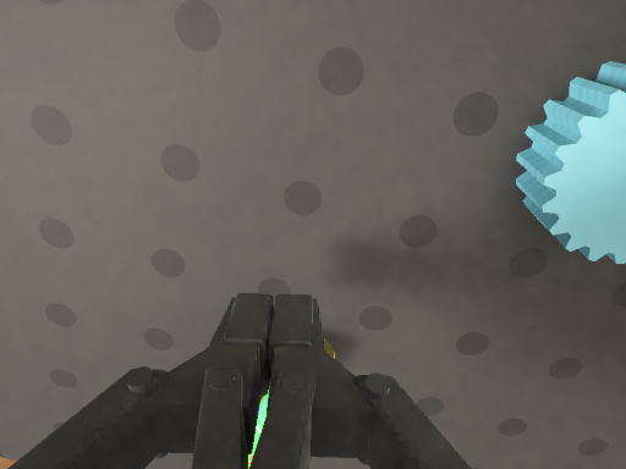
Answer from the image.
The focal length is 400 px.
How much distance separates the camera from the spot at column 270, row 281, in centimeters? approximately 13.0 cm
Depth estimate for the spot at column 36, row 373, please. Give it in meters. approximately 0.160 m
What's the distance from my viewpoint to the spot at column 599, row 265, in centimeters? approximately 11.9 cm
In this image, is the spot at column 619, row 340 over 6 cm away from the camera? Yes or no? yes
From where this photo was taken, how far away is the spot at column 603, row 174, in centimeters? approximately 8.9 cm
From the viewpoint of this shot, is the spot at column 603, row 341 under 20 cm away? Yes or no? yes
